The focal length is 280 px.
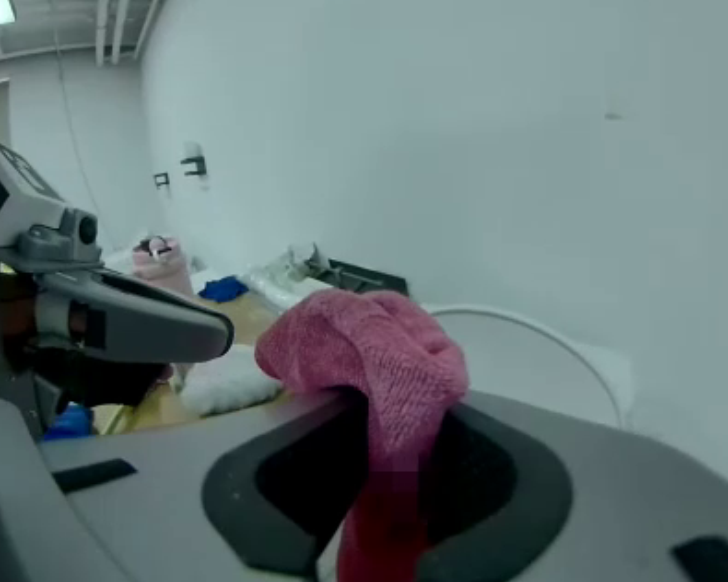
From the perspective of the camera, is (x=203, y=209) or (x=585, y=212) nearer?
(x=585, y=212)

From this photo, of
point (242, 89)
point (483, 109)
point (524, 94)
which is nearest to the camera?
point (524, 94)

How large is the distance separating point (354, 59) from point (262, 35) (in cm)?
50.2

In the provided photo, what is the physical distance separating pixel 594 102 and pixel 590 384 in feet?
1.330

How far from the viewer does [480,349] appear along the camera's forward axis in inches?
12.87

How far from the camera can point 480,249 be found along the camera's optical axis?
0.520 m

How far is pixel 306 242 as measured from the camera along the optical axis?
916 mm

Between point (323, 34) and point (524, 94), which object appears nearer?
point (524, 94)

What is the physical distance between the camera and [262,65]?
0.758 m

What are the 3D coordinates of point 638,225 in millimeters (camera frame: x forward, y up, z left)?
(309, 88, -428)

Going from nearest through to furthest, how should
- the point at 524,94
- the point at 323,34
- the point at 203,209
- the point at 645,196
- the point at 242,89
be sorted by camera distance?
1. the point at 645,196
2. the point at 524,94
3. the point at 323,34
4. the point at 242,89
5. the point at 203,209

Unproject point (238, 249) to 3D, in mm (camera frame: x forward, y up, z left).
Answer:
(1346, 197, 637)

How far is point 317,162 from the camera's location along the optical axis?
0.745 m

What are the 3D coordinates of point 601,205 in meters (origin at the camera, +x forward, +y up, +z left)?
(0.338, 0.126, -0.378)

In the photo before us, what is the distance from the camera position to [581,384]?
0.250 meters

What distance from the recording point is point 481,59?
0.362 metres

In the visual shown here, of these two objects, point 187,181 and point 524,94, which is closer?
point 524,94

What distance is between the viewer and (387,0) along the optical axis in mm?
408

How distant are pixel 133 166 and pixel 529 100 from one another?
3885mm

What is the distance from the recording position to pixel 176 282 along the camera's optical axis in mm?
454

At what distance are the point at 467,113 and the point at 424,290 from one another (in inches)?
15.77

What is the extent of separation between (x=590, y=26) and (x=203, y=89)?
162.8 cm

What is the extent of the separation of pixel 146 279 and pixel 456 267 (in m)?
0.593
